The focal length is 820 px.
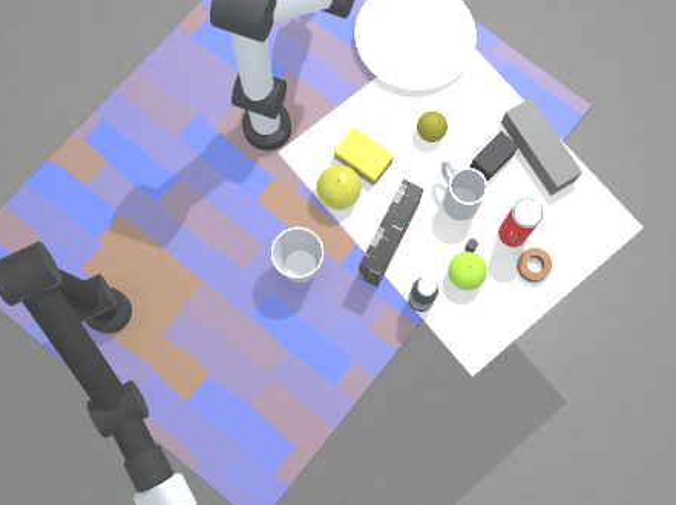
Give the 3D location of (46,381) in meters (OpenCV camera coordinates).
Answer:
(-0.706, 0.315, 2.042)

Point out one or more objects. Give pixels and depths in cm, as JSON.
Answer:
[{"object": "can", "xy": [520, 222], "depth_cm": 136.2}, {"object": "plate", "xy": [416, 34], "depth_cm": 159.3}, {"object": "cup", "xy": [298, 254], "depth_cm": 148.5}, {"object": "box", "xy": [390, 233], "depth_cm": 139.9}]

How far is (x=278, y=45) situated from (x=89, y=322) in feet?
2.044

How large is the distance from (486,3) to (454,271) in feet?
3.786

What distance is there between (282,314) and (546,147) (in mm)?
563

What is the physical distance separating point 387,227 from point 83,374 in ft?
1.805

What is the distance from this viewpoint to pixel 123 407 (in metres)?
1.149

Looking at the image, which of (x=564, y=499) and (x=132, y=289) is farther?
(x=564, y=499)

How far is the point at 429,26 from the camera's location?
1597 millimetres

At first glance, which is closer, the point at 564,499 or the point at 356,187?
the point at 356,187

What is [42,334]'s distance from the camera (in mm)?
1457

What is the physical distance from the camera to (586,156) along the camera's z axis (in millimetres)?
2178

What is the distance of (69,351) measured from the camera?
1.088 metres

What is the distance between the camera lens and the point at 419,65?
1577mm

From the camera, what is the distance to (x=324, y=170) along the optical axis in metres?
1.473

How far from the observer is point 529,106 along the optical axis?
1.505 metres

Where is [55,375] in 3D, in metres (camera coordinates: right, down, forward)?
(-0.685, 0.301, 2.046)
